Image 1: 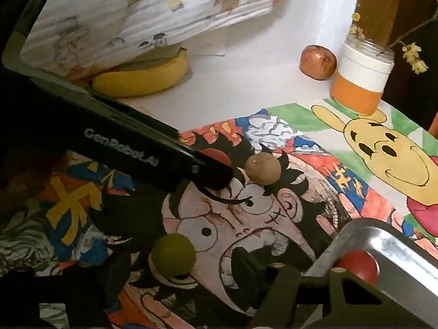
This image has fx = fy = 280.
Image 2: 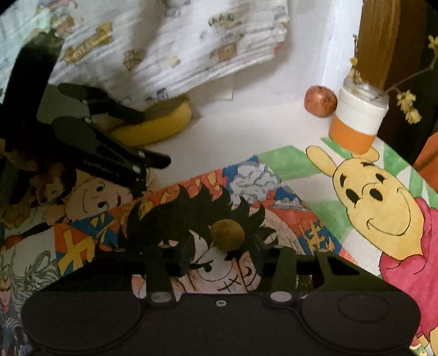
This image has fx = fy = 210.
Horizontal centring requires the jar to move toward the left.
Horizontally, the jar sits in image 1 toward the right.
